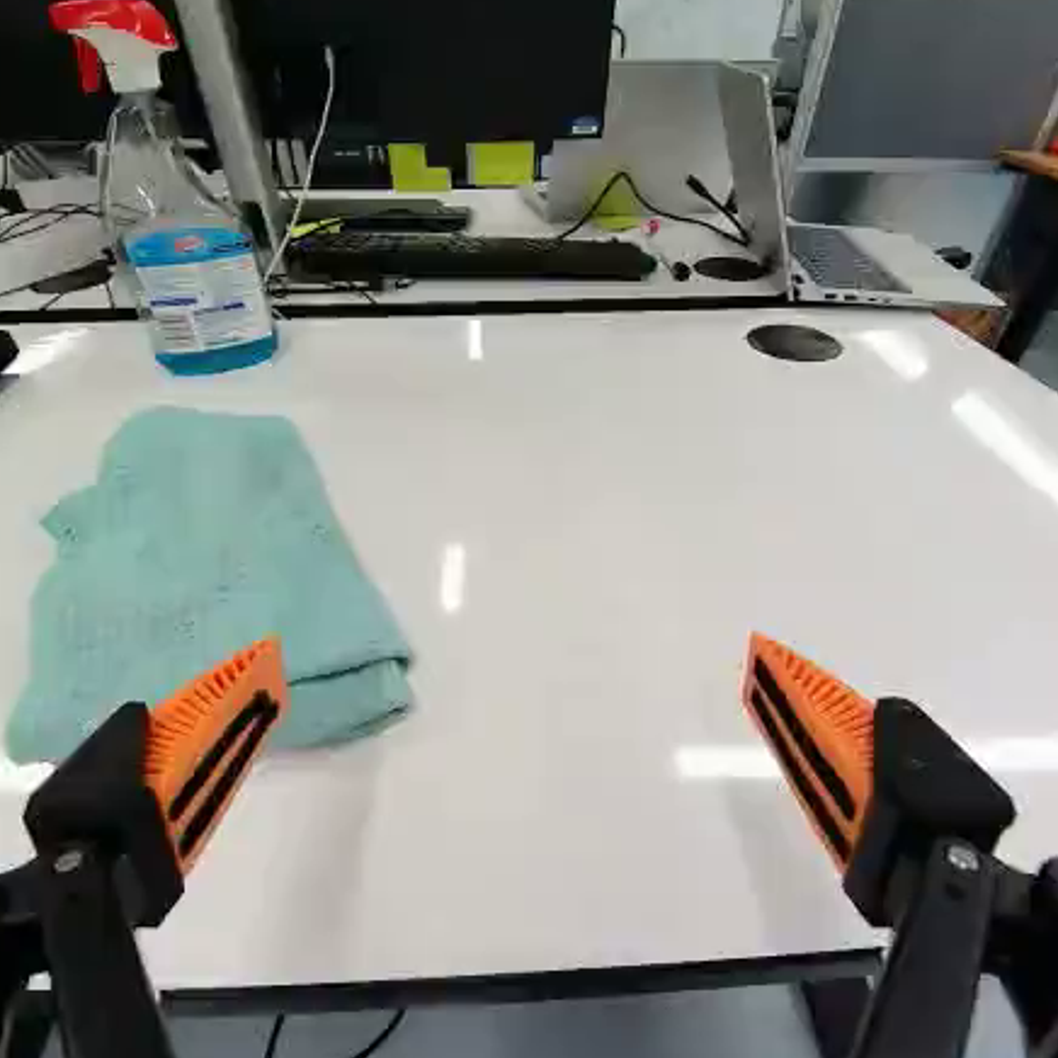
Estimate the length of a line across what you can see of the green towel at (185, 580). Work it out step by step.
True size ≈ 16.0 cm
Edge pixels: (35, 589), (362, 570)
Size in pixels = sqrt((362 - 35)^2 + (589 - 570)^2) = 328 px
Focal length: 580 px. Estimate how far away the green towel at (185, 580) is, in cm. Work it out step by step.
Depth = focal length * true size / size in pixels = 580 * 16.0 / 328 = 28.3 cm
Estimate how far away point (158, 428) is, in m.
0.397
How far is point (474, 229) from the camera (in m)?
0.903
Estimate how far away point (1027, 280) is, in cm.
232.6
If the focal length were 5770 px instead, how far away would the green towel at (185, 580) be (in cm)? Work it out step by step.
Depth = focal length * true size / size in pixels = 5770 * 16.0 / 328 = 281.5 cm
